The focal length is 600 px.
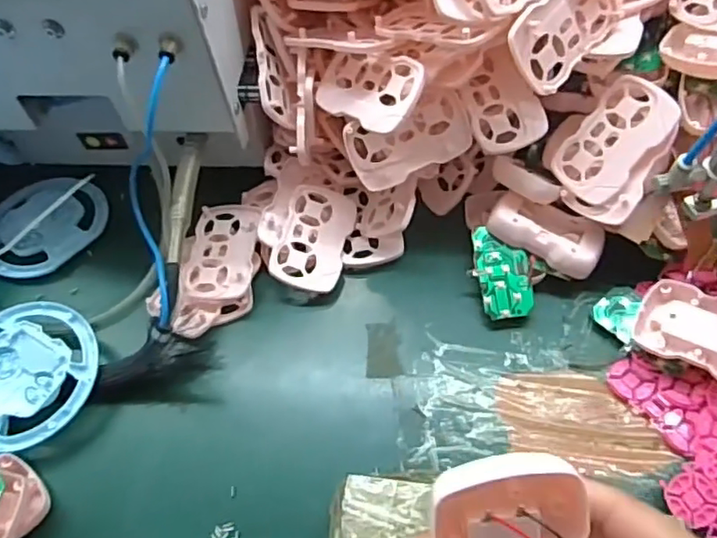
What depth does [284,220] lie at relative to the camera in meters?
0.483

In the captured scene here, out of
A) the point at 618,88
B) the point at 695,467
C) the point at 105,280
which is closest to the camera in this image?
the point at 695,467

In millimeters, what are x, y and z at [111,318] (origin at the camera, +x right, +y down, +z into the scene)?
(-198, 40, 494)

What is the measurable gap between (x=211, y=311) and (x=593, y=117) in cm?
31.8

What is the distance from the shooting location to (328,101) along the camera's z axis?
0.439 m

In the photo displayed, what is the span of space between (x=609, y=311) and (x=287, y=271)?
24.4cm

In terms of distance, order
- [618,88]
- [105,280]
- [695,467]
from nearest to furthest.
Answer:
1. [695,467]
2. [618,88]
3. [105,280]

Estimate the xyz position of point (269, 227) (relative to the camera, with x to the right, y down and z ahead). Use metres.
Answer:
(-0.070, -0.033, 0.482)

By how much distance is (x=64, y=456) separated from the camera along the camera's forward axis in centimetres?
42.1

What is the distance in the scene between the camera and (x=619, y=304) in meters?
0.436

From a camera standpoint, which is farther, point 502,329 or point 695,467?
point 502,329

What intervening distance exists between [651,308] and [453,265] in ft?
0.515

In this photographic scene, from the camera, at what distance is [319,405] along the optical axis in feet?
1.387

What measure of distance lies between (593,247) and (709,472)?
0.169 metres

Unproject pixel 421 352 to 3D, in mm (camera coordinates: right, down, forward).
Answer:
(47, 62, 441)

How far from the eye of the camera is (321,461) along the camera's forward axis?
403 mm

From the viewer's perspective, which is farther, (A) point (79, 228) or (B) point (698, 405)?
(A) point (79, 228)

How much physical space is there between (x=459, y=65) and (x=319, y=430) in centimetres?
26.6

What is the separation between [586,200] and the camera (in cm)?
42.9

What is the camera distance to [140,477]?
411 millimetres

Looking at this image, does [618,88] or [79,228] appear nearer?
[618,88]

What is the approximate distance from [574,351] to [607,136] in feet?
0.520

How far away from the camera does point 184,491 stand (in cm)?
40.1
